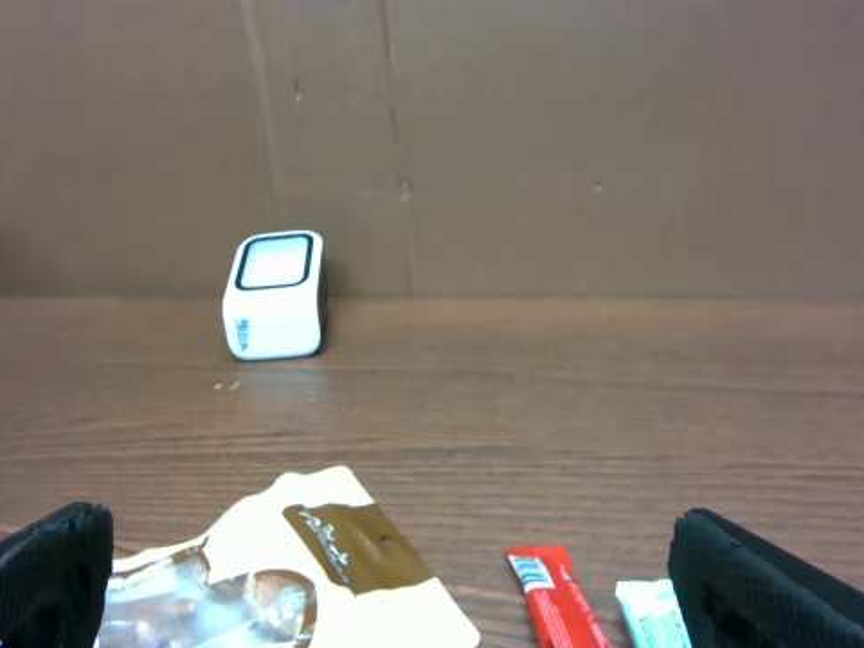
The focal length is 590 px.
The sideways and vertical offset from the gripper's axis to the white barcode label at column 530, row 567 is 0.069 m right and 0.171 m down.
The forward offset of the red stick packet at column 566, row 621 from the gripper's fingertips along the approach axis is 0.113 m.
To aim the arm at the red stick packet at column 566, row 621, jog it 0.078 m right and 0.163 m down.
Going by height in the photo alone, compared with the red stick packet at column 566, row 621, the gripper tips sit higher.
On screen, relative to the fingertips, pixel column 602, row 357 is higher.
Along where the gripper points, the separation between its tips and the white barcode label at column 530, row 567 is 0.151 m.
